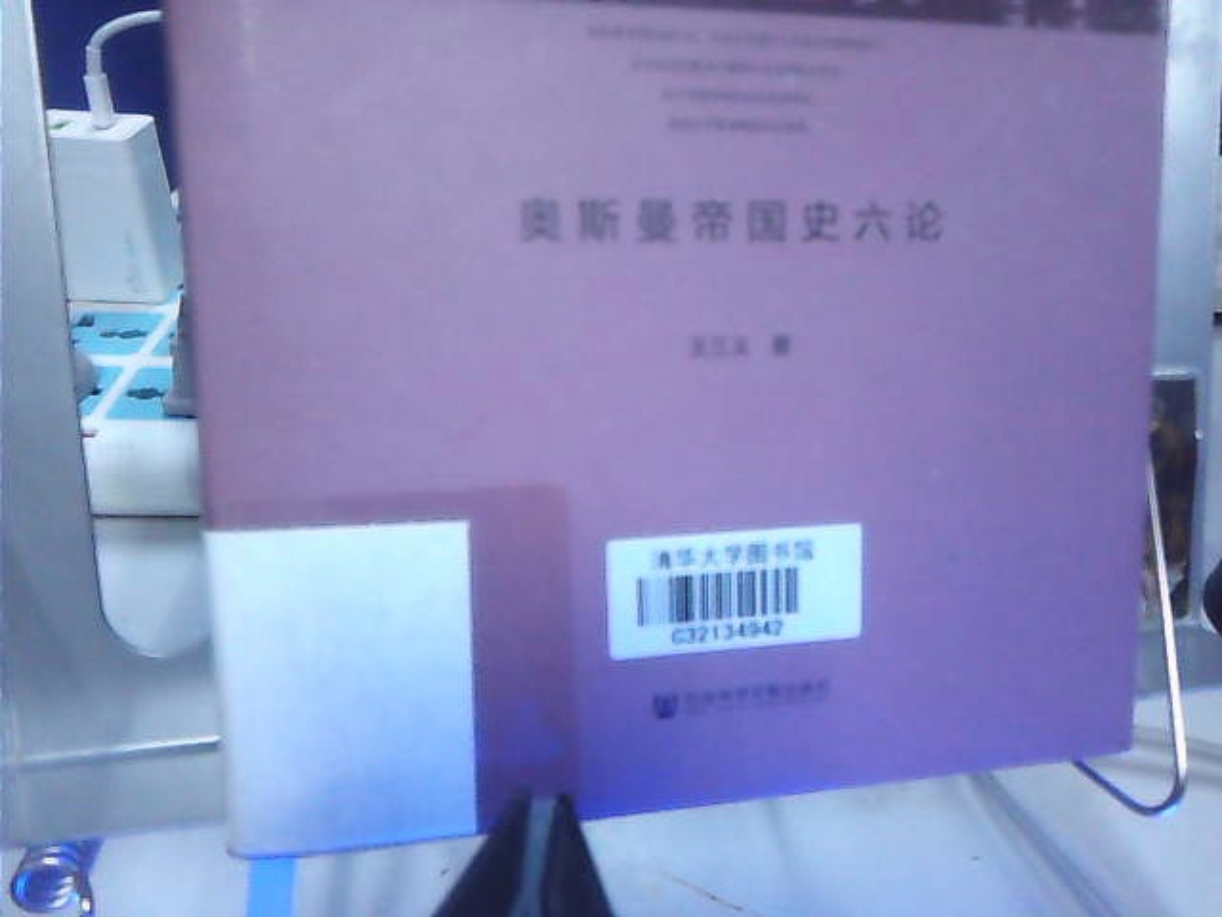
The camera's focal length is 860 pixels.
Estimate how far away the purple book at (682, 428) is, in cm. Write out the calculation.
Actual span: about 14.8 cm
Opposite edges: (201, 428), (1146, 428)
Span in the image = 1146 - 201 = 945 px
Distance = focal length * actual span / span in the image = 860 * 14.8 / 945 = 13.5 cm
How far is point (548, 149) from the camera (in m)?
0.12
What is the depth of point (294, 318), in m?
0.12
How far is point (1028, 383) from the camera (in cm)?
14.0
